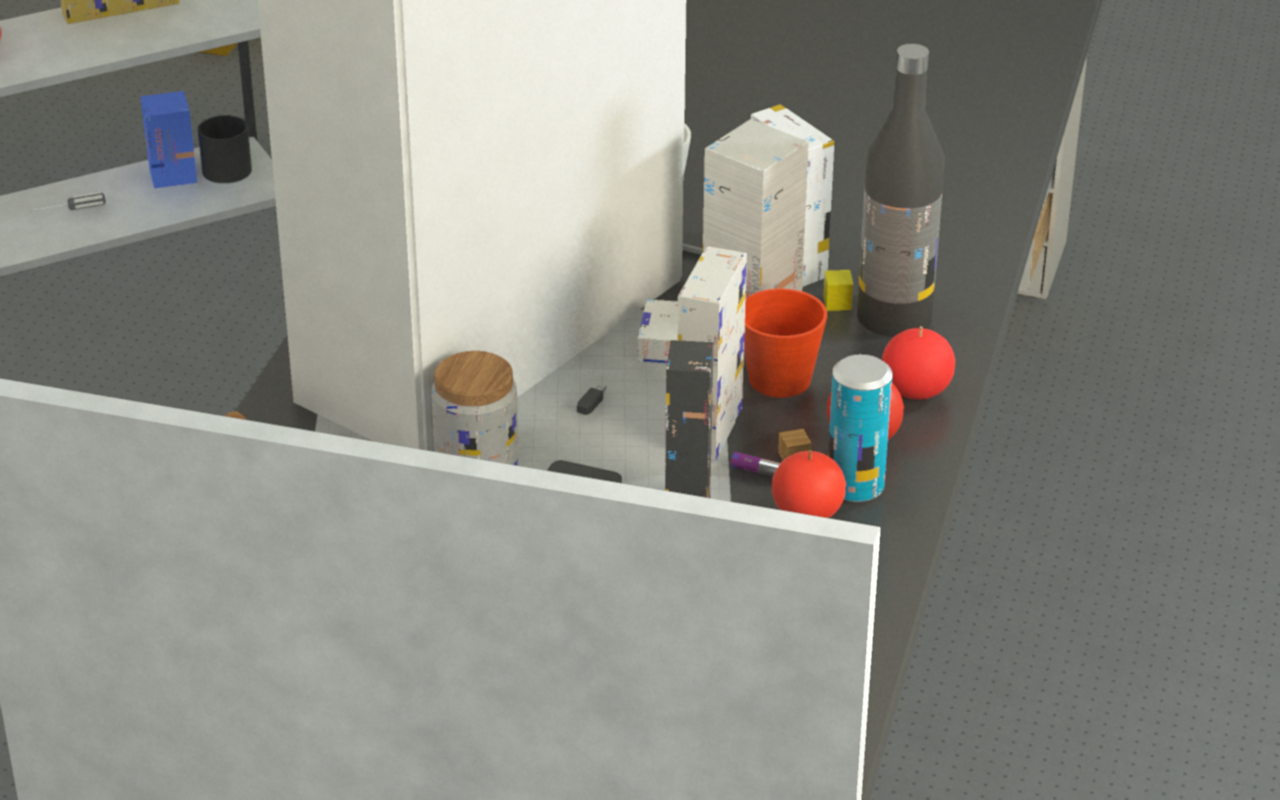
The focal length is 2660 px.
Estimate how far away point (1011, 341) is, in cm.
396.7
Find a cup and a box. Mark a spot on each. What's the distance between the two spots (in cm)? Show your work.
Cup: pixel (782, 340), depth ≈ 252.2 cm
Box: pixel (689, 418), depth ≈ 233.2 cm
Difference in the image plane ≈ 11.7 cm
Depth difference = 252.2 − 233.2 = 19.0 cm
Total distance = √(difference in the image plane² + depth difference²) = √(11.7² + 19.0²) = 22.3 cm
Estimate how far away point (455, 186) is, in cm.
236.6
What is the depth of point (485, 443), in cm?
241.7
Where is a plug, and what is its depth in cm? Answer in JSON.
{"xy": [591, 399], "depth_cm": 255.1}
